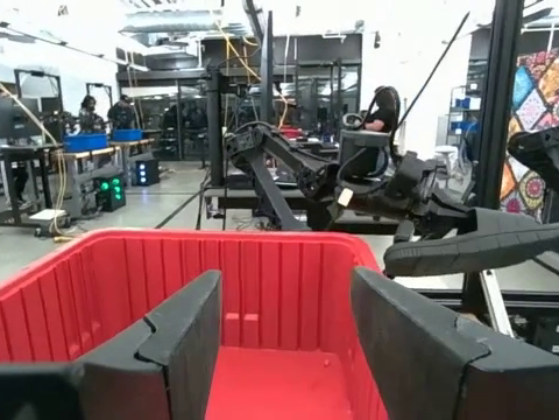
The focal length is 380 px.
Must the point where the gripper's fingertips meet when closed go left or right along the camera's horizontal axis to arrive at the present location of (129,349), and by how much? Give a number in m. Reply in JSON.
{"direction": "left", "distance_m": 0.025}

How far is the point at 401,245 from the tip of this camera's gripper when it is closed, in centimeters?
46.1

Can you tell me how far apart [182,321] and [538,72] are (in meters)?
4.166

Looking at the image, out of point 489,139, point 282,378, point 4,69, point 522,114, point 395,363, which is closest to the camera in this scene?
point 395,363

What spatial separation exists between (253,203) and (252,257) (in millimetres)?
642

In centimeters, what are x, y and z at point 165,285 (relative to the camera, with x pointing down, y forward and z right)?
(11.9, 58.1, -18.0)

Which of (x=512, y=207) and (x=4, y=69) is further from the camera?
(x=4, y=69)

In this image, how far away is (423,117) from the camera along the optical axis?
17.462ft

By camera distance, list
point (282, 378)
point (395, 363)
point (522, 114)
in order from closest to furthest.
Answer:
point (395, 363)
point (282, 378)
point (522, 114)

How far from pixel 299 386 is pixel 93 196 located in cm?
453.1

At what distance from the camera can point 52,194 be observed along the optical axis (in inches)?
162.57

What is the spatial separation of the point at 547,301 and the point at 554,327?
0.049 meters

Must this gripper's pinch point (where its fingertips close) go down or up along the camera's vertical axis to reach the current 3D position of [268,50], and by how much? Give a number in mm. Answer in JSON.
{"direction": "up", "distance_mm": 502}

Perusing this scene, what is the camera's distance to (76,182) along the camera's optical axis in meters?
4.076

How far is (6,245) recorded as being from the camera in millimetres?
3335

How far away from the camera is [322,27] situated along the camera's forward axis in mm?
5117

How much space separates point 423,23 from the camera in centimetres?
512.3

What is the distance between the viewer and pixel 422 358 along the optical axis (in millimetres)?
71

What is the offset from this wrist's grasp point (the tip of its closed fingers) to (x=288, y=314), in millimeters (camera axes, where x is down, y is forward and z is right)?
(144, 486, 11)

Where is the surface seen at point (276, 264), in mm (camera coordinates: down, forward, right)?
(83, 580, -6)

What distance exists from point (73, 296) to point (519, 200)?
3996 mm

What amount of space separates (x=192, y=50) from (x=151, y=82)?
0.769 metres

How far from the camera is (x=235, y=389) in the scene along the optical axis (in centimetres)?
52.8

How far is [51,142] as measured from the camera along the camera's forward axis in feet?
12.011

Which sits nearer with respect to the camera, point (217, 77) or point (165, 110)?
point (217, 77)

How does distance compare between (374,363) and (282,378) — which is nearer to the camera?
(374,363)

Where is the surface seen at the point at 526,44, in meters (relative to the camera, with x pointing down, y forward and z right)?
(-1.974, 4.751, 2.947)
